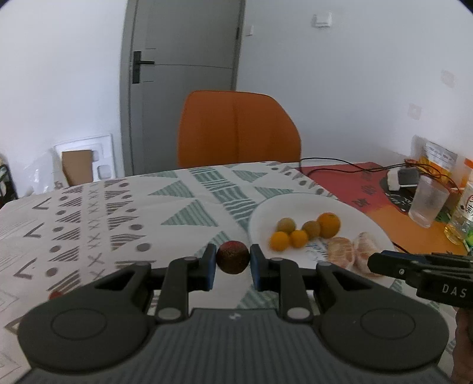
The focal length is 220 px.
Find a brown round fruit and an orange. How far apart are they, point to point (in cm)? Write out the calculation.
Brown round fruit: pixel (232, 253), depth ≈ 13.2 cm
Orange: pixel (329, 221), depth ≈ 28.8 cm
Gap across the image ≈ 13.2 cm
Depth gap = 28.8 - 13.2 = 15.6 cm
Total distance = √(gap across the image² + depth gap²) = √(13.2² + 15.6²) = 20.4 cm
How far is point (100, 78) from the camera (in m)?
1.110
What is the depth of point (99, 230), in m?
0.263
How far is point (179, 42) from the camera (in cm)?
123.5
